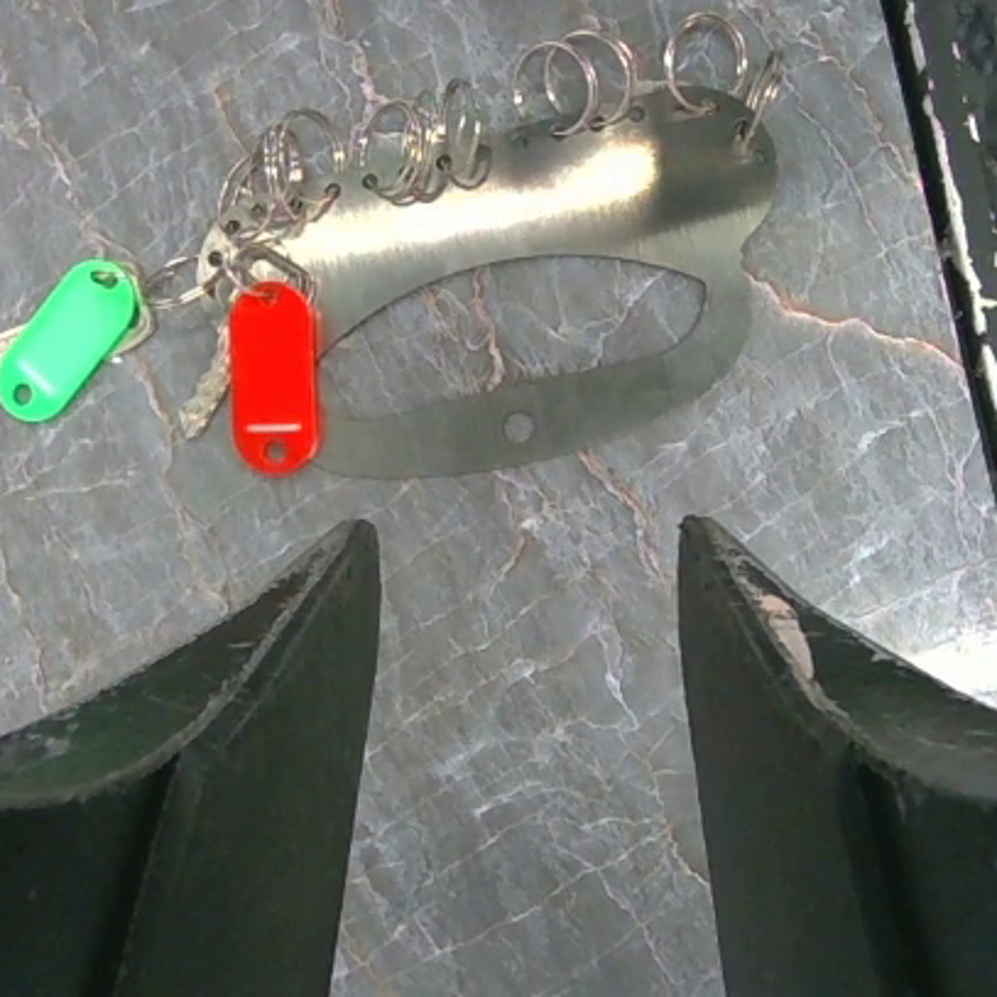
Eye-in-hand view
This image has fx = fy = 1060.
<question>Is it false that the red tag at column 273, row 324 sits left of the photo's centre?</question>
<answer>no</answer>
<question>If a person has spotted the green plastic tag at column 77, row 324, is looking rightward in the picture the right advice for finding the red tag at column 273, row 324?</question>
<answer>yes</answer>
